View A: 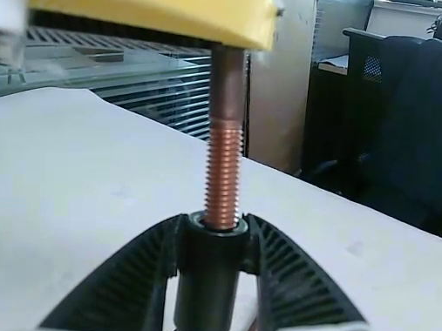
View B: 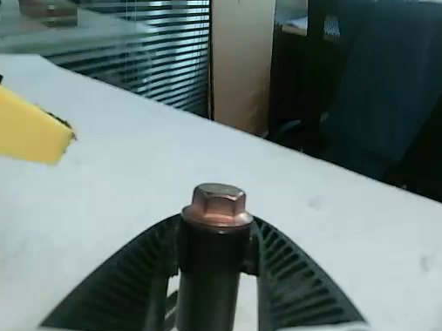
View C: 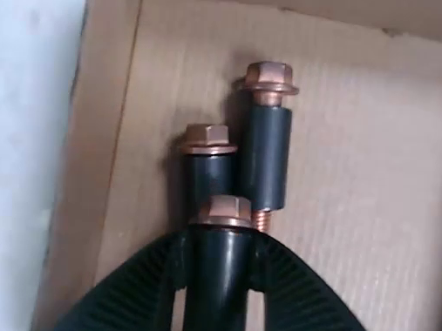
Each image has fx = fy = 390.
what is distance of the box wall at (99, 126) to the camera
Close to 125 mm.
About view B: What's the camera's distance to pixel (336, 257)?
About 331 mm.
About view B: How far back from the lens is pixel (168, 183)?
I'd say 406 mm.
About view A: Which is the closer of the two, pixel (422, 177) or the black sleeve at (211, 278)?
I'd say the black sleeve at (211, 278).
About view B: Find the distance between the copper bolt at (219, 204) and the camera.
It's roughly 120 mm from the lens.
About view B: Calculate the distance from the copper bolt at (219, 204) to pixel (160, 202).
My estimate is 262 mm.
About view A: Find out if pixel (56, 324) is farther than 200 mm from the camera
no
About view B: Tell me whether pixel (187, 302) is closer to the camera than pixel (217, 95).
yes
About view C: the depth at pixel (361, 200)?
Roughly 154 mm.
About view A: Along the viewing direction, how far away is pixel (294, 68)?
That's 1266 mm.
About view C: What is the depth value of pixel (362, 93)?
About 151 mm from the camera.
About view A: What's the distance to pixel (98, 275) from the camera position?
Somewhere near 101 mm.
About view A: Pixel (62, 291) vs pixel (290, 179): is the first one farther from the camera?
no
